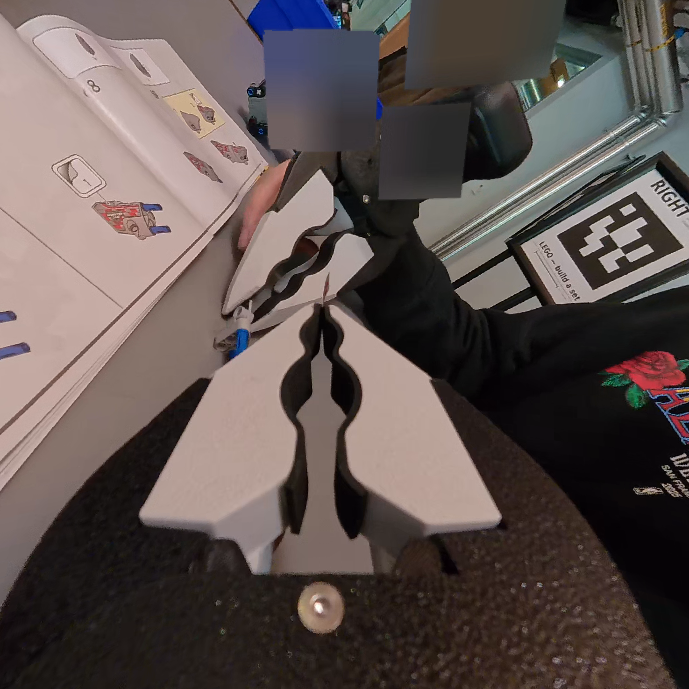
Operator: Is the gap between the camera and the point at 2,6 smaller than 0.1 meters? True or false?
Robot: false
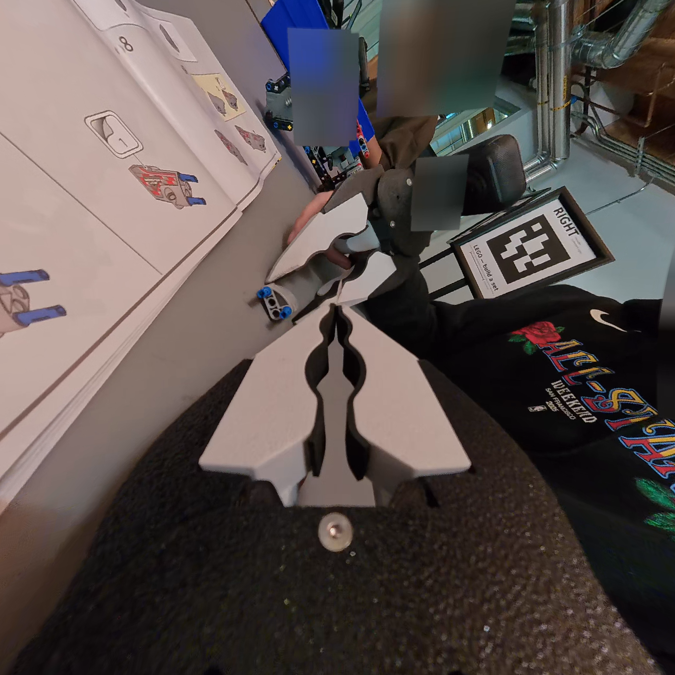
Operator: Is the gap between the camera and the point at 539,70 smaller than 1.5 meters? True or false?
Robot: false
